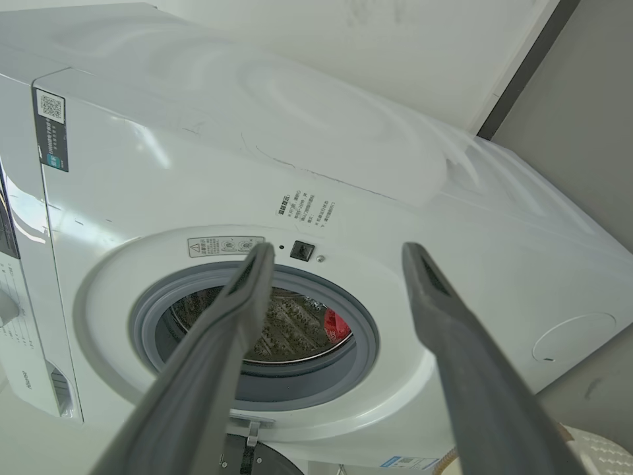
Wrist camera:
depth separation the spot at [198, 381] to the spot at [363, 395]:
480 mm
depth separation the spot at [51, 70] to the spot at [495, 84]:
513 mm
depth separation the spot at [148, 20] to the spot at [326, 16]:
209 mm
